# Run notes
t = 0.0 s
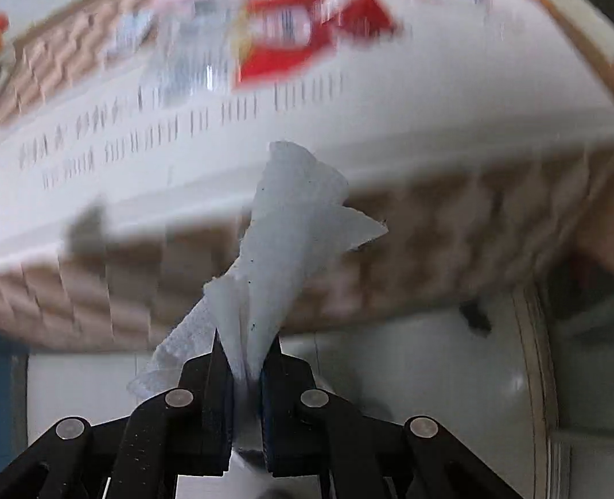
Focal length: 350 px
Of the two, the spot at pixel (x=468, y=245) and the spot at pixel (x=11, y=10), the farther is the spot at pixel (x=11, y=10).
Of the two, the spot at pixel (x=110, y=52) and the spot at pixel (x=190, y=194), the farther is the spot at pixel (x=110, y=52).
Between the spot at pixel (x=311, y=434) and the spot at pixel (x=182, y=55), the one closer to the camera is the spot at pixel (x=311, y=434).
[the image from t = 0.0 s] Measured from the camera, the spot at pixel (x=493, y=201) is 25.6 centimeters away.
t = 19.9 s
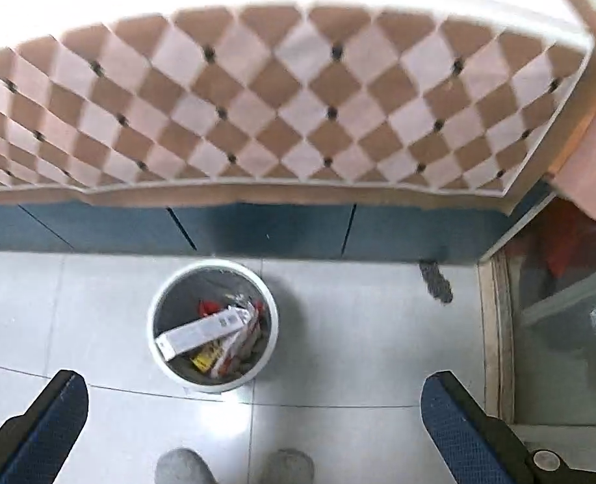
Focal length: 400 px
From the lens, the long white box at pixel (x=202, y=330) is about 76.4 centimeters away.
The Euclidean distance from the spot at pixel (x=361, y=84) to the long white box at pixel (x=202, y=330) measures 56.9 centimeters.
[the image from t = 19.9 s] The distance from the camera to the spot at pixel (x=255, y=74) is 37.0 centimeters.
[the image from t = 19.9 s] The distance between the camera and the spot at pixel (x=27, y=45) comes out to 30.4 centimeters.
